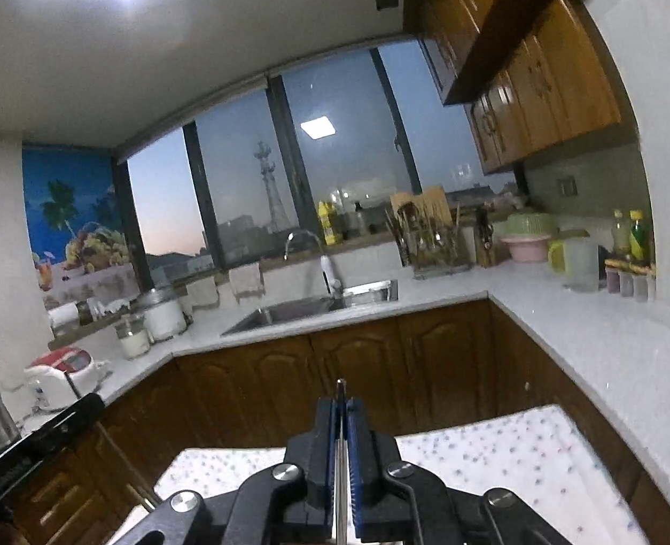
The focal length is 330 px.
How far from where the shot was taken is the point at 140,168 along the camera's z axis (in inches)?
82.56

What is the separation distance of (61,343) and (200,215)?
3.946 ft

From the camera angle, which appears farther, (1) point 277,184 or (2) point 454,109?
(1) point 277,184

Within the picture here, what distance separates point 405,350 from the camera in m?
1.209

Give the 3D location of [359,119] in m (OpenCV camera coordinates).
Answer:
(0.141, -0.923, 1.818)

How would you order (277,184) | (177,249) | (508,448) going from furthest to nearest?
(177,249) → (277,184) → (508,448)

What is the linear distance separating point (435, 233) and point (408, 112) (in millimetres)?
820

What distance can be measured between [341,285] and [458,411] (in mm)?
865

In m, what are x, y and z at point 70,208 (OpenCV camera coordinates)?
(-1.682, -0.488, 1.588)

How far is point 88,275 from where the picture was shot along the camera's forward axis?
5.460ft

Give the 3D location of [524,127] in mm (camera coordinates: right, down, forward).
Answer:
(669, -550, 966)

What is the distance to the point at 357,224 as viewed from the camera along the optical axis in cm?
176.8

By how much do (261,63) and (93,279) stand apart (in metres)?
1.695

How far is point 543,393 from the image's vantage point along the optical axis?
2.088 feet

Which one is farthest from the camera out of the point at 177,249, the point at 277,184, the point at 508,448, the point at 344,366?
the point at 177,249

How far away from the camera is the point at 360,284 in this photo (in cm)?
172.8

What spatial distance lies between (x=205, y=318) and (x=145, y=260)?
755 millimetres

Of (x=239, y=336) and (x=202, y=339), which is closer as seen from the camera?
(x=239, y=336)

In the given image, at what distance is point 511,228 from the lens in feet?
4.664

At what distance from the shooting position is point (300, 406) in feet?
4.357

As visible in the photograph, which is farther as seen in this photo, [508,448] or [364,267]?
[364,267]

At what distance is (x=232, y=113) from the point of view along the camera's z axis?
1.945 m

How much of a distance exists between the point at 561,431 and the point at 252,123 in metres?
2.158
